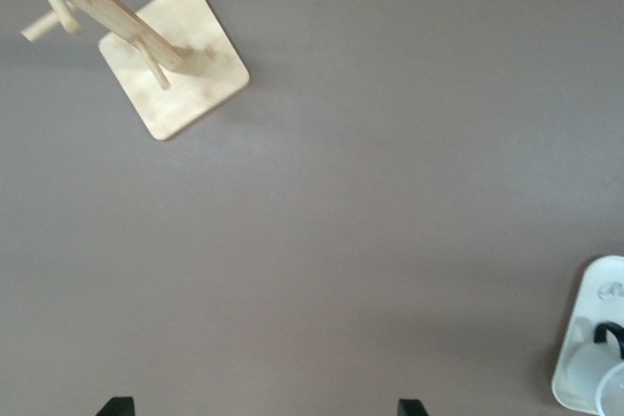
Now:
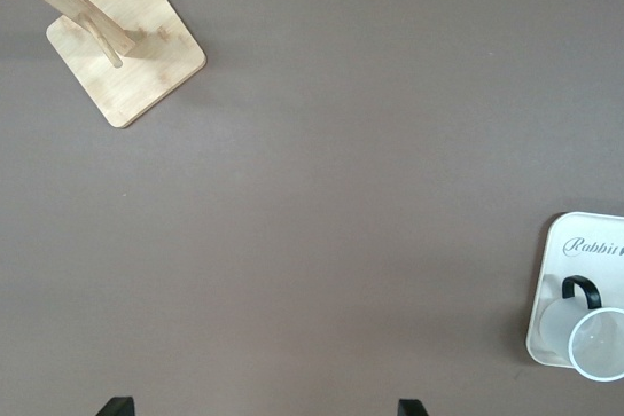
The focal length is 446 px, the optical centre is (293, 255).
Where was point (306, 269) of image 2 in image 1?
[333, 291]
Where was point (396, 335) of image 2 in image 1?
[417, 364]
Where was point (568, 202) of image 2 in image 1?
[608, 245]
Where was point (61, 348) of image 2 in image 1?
[90, 347]
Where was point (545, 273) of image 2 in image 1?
[577, 315]
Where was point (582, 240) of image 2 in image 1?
[619, 284]
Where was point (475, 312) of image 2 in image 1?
[500, 348]
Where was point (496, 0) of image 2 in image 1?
[547, 35]
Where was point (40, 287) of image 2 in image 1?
[75, 287]
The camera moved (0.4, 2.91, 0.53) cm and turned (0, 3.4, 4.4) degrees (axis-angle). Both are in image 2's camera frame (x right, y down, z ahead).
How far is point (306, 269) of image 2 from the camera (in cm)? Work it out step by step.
Match in image 1: (333, 291)
Lens distortion: small
Corrected for the turn = (333, 291) rotated by (0, -3.4, -4.4) degrees = (309, 289)
Shift in y = 289 - 269 = 20 px
Pixels from centre = 289 - 255 = 34 px
Depth = (focal length × move down - pixels from centre × move ahead) / shift = (446 × 2.91 - 34 × 0.53) / 20 = (1297.86 - 18.02) / 20 = 1279.84 / 20 = 64.0 cm
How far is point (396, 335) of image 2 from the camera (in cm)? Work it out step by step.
Match in image 1: (417, 364)
Lens distortion: small
Corrected for the turn = (417, 364) rotated by (0, -3.4, -4.4) degrees = (397, 354)
Shift in y = 354 - 335 = 19 px
Pixels from centre = 354 - 255 = 99 px
Depth = (focal length × move down - pixels from centre × move ahead) / shift = (446 × 2.91 - 99 × 0.53) / 19 = (1297.86 - 52.47) / 19 = 1245.39 / 19 = 65.5 cm
